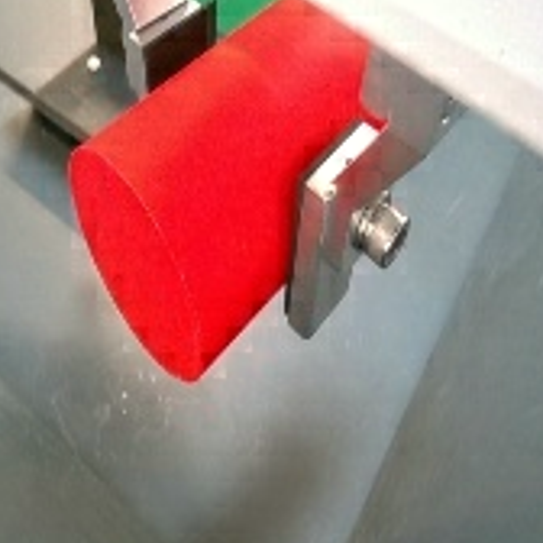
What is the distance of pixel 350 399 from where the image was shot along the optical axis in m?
0.293

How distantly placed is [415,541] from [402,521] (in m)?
0.012

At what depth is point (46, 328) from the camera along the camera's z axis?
0.951ft

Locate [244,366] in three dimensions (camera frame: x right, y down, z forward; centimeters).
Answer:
(-1.6, 4.2, 29.4)

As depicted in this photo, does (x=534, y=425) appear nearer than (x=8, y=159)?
Yes

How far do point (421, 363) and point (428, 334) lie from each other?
0.018 m

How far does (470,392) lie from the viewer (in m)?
0.265

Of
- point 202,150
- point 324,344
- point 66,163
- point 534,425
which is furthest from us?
point 66,163

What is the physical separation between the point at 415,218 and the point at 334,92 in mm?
262

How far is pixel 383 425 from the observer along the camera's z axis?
0.287 m

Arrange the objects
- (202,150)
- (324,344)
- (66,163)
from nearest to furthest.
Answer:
(202,150) → (324,344) → (66,163)

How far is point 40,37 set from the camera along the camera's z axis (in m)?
0.434

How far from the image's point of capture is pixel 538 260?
0.309 metres

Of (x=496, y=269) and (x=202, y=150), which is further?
(x=496, y=269)

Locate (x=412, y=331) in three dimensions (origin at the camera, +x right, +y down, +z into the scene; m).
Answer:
(0.087, 0.029, 0.323)

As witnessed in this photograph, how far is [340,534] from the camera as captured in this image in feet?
0.827

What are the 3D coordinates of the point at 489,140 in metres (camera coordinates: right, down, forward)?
(0.173, -0.078, 0.431)

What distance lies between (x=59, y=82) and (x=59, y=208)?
0.100 m

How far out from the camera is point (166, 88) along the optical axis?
0.403 feet

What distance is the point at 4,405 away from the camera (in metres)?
0.241

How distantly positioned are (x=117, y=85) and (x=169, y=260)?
0.331 metres

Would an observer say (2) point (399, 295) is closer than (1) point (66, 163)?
Yes

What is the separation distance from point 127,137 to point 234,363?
0.638 ft
